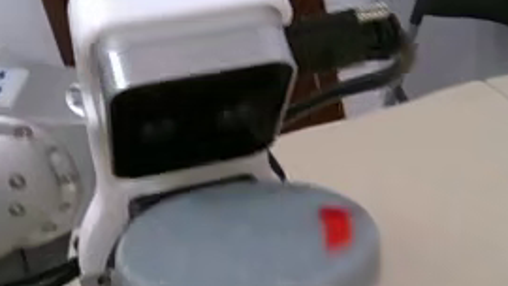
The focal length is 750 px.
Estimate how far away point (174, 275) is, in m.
0.130
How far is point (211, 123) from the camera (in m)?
0.164
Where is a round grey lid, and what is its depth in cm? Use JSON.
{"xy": [239, 264], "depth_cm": 12.9}
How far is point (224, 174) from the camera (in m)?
0.183
